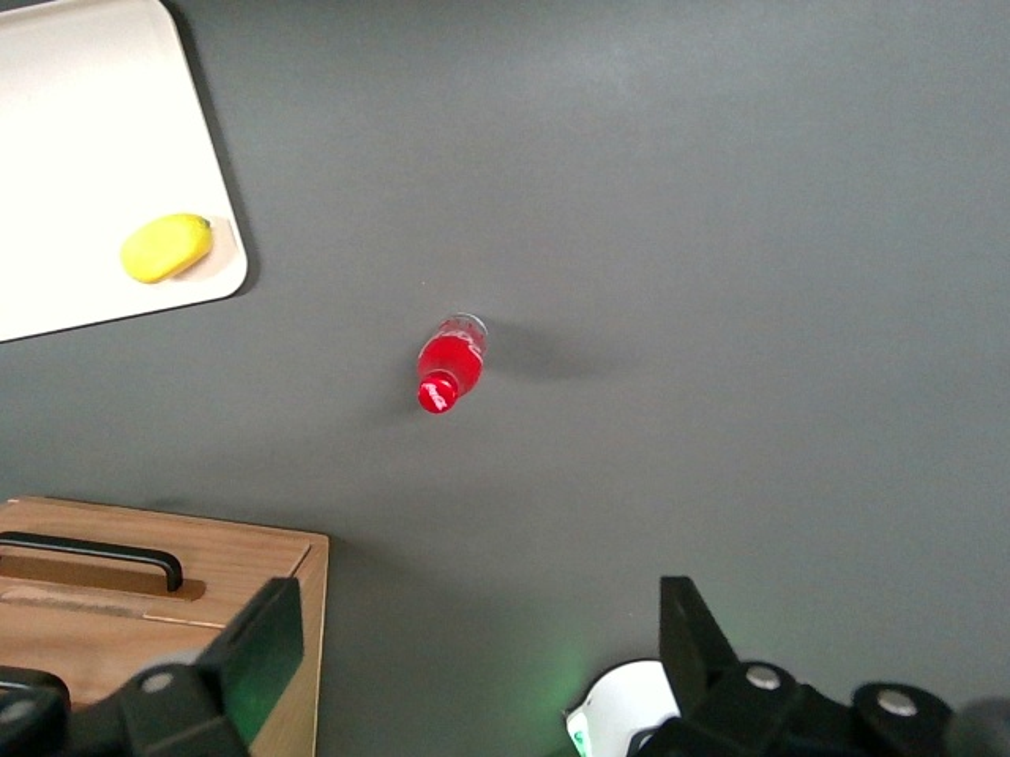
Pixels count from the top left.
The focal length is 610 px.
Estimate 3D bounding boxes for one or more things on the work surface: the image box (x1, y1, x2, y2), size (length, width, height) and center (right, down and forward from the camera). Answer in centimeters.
red bottle: [418, 314, 486, 413]; [4.6, 4.2, 18.2]; [-4.2, -2.3, 51.1] cm

